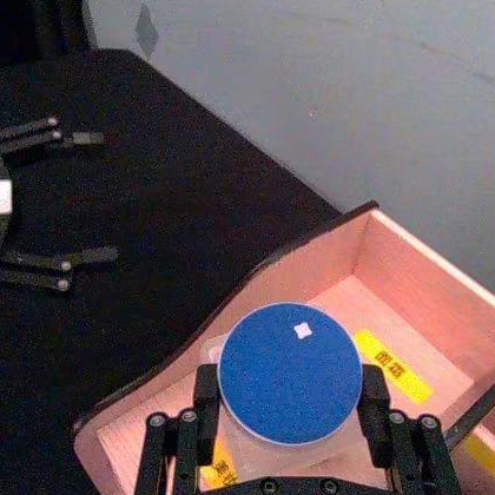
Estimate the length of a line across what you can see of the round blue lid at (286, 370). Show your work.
Real size ≈ 4.6 cm
Edge pixels: (239, 322), (341, 425)
Apparent size = √((341 - 239)² + (425 - 322)²) = 145 px
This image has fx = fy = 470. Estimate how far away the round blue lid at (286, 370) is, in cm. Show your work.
Depth = focal length · real size / apparent size = 470 · 4.6 / 145 = 14.9 cm
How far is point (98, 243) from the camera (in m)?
0.42
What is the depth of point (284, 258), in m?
0.23
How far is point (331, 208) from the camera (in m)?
0.48
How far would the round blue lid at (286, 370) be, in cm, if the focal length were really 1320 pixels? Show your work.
Depth = focal length · real size / apparent size = 1320 · 4.6 / 145 = 41.9 cm
